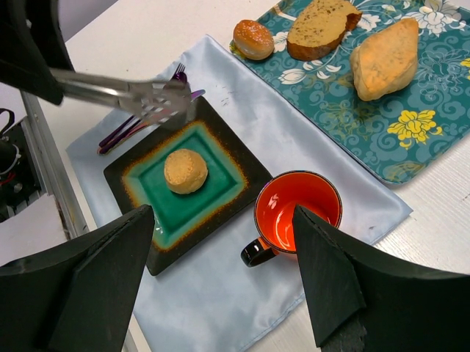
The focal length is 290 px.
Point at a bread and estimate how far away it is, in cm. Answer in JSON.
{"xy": [384, 61], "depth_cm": 36.0}
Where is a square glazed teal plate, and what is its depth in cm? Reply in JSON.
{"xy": [186, 218], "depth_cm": 41.1}
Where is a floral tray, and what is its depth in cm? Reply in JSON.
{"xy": [395, 133], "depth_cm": 37.4}
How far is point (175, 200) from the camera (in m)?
0.43
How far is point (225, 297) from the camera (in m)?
0.36
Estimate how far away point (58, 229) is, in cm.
48.4
